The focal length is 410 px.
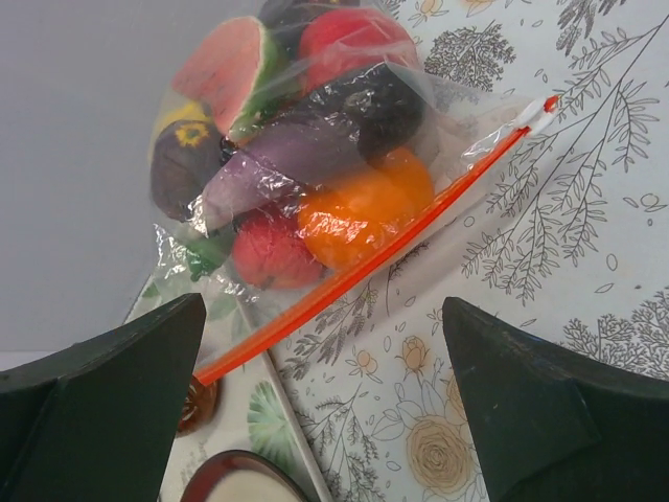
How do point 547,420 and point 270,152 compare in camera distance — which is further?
point 270,152

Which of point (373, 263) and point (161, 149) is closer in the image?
point (373, 263)

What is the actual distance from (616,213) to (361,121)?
12.3 centimetres

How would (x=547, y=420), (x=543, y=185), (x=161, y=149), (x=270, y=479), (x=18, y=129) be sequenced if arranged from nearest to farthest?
(x=547, y=420) < (x=543, y=185) < (x=161, y=149) < (x=270, y=479) < (x=18, y=129)

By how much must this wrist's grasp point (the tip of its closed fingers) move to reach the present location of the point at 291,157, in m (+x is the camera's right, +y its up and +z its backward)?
(-0.016, 0.067, -0.059)

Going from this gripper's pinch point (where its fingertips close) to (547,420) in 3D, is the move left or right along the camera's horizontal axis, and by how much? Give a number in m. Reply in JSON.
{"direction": "right", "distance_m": 0.045}

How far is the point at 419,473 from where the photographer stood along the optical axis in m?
0.228

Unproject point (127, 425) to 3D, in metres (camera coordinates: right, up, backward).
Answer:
(-0.046, -0.040, -0.094)

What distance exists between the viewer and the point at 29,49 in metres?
0.341

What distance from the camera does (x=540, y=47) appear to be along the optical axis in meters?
0.221

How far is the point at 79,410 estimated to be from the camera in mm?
76

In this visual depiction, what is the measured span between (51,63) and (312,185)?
0.977 ft

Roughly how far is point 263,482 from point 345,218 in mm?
198

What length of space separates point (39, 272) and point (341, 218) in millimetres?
447

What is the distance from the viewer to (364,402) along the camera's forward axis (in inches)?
10.33

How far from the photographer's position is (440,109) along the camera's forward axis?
0.260m

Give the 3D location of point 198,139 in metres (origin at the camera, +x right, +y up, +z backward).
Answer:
(-0.078, 0.070, -0.247)

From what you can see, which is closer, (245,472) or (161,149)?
(161,149)

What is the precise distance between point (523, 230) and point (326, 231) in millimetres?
103

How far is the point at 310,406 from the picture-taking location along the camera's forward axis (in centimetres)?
29.3

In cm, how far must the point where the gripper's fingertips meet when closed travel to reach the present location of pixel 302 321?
9.0

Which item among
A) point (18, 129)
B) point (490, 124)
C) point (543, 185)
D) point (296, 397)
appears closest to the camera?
point (543, 185)

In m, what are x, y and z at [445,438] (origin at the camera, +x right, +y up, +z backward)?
(0.065, -0.100, -0.221)

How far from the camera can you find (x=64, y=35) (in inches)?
13.55

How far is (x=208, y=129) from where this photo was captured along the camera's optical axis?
242 millimetres

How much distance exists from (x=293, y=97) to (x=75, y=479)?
0.595 feet

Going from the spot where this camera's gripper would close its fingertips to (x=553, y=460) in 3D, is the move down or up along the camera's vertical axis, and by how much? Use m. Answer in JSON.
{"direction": "down", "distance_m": 0.022}
